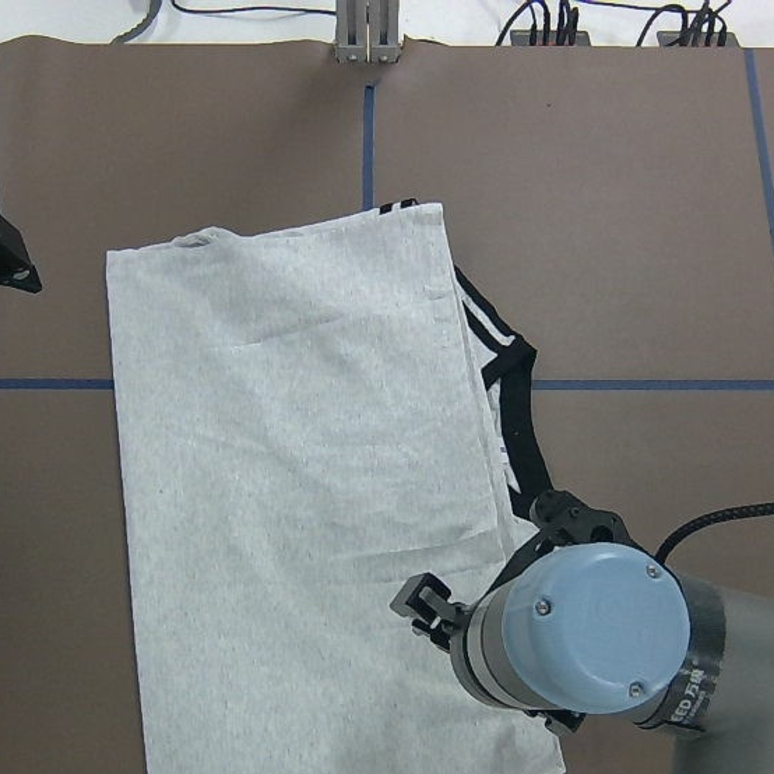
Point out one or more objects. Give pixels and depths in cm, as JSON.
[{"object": "aluminium frame post", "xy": [365, 31], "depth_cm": 99.3}]
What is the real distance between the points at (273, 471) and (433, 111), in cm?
43.7
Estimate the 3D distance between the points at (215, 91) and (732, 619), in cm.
81.4
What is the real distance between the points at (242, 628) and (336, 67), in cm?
60.2
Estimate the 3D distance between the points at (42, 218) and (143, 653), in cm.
45.6
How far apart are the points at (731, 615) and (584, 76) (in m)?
0.753
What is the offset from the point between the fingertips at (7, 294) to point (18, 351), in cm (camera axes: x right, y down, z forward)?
-5.3, 1.9, 16.1
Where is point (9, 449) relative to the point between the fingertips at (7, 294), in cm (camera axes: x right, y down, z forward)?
-4.9, 11.1, 12.7
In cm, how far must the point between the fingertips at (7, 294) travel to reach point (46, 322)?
18.2
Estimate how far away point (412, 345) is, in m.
0.903
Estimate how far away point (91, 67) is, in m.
1.025
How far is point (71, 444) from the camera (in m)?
0.875
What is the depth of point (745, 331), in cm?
92.8
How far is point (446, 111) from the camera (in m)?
1.017
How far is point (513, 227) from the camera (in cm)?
96.6
